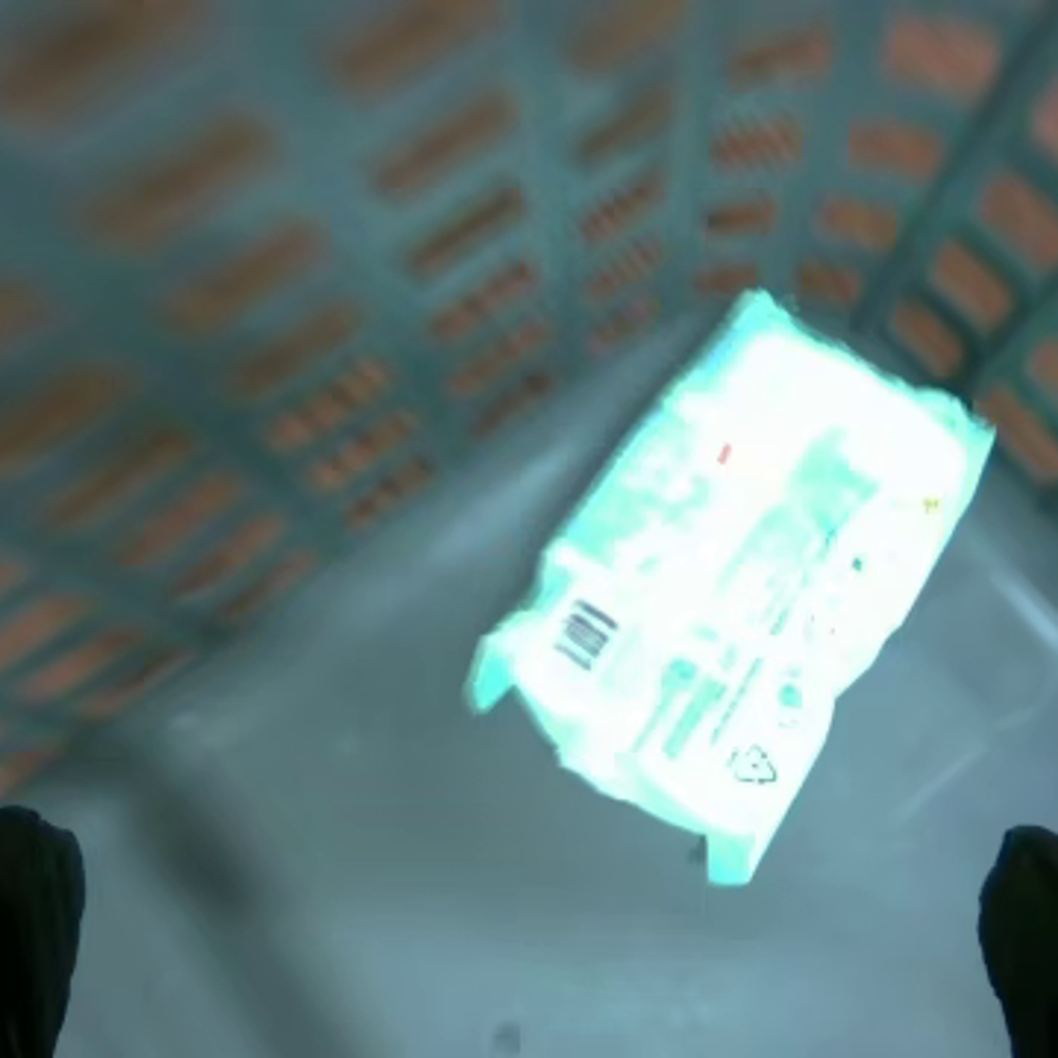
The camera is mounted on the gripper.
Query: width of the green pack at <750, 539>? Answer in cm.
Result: 7.7
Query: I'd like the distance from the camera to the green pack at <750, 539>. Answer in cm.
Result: 22.7
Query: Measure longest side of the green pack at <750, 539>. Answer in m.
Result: 0.121
